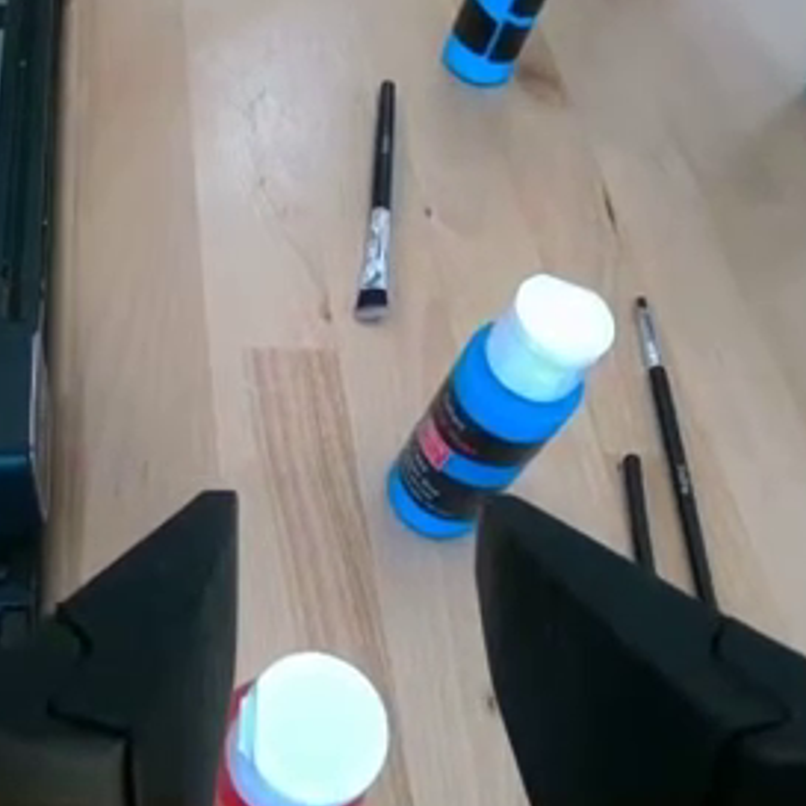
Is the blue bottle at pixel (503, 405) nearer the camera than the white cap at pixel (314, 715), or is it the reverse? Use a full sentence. For the blue bottle at pixel (503, 405) versus the white cap at pixel (314, 715), closer to the camera is the white cap.
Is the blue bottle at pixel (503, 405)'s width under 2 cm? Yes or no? No.
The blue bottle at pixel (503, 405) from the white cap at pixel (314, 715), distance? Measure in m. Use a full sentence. The segment joining the blue bottle at pixel (503, 405) and the white cap at pixel (314, 715) has a length of 0.113 m.
